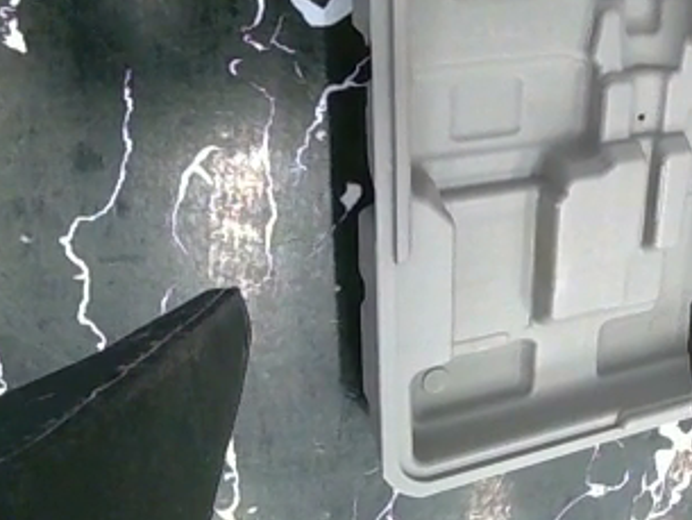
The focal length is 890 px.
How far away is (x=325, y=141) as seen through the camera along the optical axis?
0.220 meters

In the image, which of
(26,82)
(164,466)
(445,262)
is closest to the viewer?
(164,466)

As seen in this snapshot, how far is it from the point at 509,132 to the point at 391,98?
0.046 meters

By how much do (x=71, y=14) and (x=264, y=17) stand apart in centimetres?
4.0

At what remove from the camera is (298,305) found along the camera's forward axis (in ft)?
0.777

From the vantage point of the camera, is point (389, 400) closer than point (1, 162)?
No

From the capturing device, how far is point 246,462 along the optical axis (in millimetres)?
253

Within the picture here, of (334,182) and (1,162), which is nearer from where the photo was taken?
(1,162)

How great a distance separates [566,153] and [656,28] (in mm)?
41

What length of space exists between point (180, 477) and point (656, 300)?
0.179 metres

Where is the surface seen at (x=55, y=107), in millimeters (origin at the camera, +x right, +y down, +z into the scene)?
(-62, -33, 199)

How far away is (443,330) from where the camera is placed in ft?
0.739

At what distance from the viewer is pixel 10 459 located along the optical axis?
8.3 cm

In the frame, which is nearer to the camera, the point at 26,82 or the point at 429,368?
the point at 26,82

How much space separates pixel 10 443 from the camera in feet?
0.288

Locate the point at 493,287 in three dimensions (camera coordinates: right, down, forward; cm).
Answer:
(4.0, 0.7, 23.7)

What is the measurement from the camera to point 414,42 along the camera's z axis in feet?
0.684

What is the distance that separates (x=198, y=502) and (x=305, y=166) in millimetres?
106

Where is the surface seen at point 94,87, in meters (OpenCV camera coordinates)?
(-0.054, -0.038, 0.199)

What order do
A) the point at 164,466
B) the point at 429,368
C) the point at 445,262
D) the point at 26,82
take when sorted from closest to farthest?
the point at 164,466, the point at 26,82, the point at 445,262, the point at 429,368

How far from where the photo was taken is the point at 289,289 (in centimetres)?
23.4

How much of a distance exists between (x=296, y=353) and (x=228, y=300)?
0.100 meters

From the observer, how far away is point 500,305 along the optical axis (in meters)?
0.241
